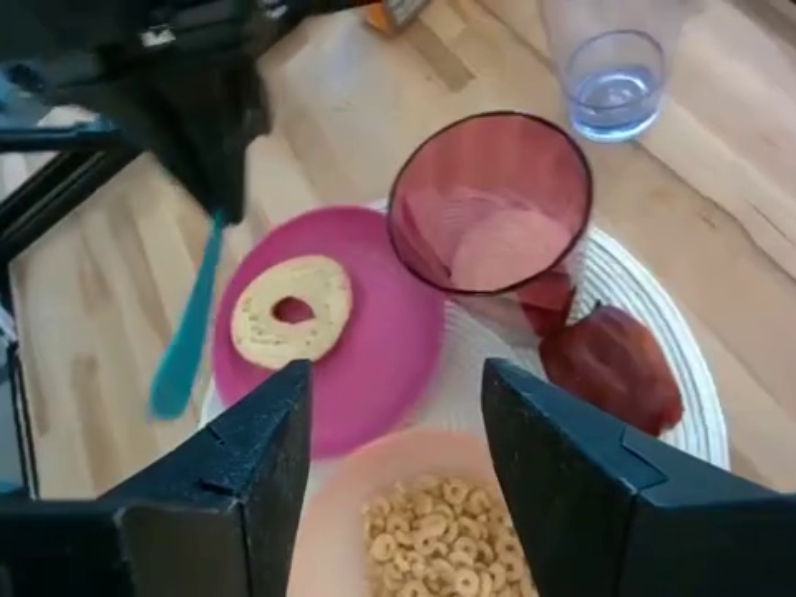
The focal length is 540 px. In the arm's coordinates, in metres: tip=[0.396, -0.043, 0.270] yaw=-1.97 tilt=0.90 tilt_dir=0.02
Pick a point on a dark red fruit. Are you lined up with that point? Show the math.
Dark red fruit: pixel (611, 368)
Where the gripper would land if lowered vertically: (574, 494)
Error right in the picture ≈ 0.034 m
Error up in the picture ≈ 0.056 m
Picture right, in the arm's axes = (cos(yaw), sin(yaw)) = (cos(-1.97), sin(-1.97)) = (-0.389, -0.921)
Picture up, in the arm's axes = (-sin(yaw), cos(yaw)) = (0.921, -0.389)
Move = error right · picture right + error up · picture up = 0.034 · (-0.389, -0.921) + 0.056 · (0.921, -0.389) = (0.038, -0.053) m
New position = tip + move = (0.396, -0.043) + (0.038, -0.053) = (0.434, -0.096) m
Length of the move = √(0.038² + (-0.053)²) = 0.065 m
Lined up (within 0.02 m)? 0.065 ≥ 0.02, so no
